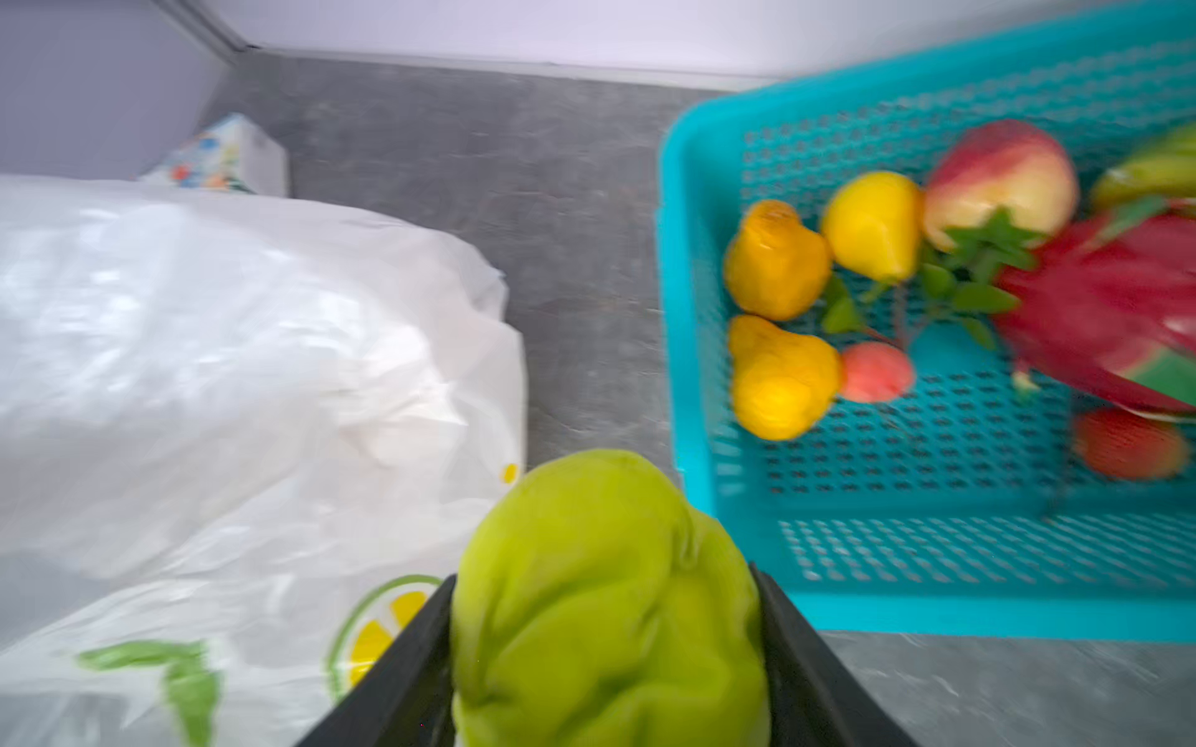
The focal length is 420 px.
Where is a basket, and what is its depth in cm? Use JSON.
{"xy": [936, 525], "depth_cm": 24.1}
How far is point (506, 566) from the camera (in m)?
0.072
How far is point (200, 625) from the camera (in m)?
0.160
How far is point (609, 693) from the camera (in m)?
0.064
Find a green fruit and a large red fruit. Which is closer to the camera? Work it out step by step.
Green fruit: at (608, 602), depth ≈ 6.8 cm
Large red fruit: at (1102, 317), depth ≈ 20.0 cm
Compare the depths: 6.8 < 20.0
Closer to the camera: green fruit
